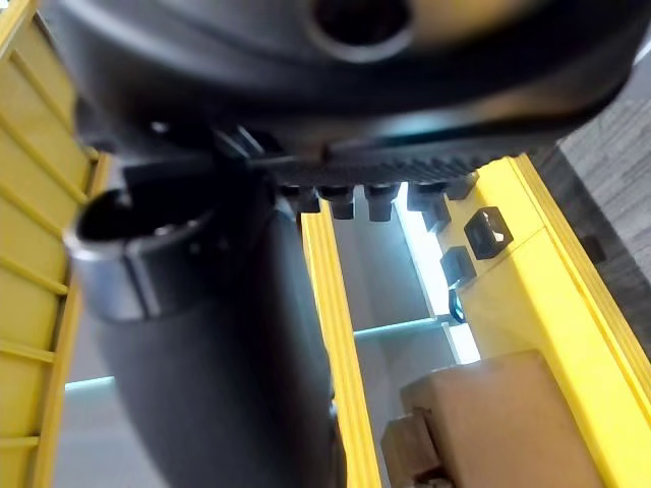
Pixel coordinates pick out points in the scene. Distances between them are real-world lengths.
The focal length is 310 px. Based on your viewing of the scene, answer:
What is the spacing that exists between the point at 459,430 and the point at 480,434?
45mm

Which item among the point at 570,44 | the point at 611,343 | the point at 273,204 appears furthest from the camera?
the point at 611,343

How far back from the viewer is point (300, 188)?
90 mm

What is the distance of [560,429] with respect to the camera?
62.9 centimetres

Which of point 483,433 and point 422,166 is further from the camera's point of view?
point 483,433

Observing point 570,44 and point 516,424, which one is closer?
point 570,44

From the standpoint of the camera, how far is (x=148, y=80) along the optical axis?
0.045m

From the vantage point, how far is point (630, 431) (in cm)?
51.3

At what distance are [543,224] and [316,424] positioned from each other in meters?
0.737

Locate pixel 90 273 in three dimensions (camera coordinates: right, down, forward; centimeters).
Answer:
(-3.4, 0.3, 4.3)

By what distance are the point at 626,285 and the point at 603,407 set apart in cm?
30.2

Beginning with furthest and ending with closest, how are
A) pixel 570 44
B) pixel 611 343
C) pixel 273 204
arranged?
1. pixel 611 343
2. pixel 273 204
3. pixel 570 44

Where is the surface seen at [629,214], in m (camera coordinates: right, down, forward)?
(0.669, -0.079, 0.685)

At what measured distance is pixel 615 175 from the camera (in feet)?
2.309

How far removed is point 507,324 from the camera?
0.794 metres

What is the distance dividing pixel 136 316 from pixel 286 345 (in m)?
0.029

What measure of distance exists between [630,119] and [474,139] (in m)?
0.899

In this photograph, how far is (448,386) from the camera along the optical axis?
0.637 m

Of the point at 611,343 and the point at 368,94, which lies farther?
the point at 611,343

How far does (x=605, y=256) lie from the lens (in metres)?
0.731

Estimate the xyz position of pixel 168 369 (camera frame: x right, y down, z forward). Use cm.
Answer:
(-2.7, 2.0, 5.0)

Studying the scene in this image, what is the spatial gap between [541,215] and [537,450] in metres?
0.477

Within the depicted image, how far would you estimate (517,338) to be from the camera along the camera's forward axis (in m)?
0.720
